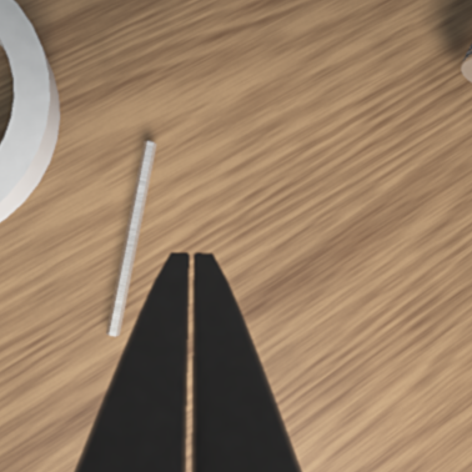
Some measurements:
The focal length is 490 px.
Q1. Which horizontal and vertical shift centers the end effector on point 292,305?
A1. Right by 1 inch, then down by 2 inches.

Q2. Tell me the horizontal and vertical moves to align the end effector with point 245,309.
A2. Right by 1 inch, then down by 2 inches.

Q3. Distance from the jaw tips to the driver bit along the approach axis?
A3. 2 inches.

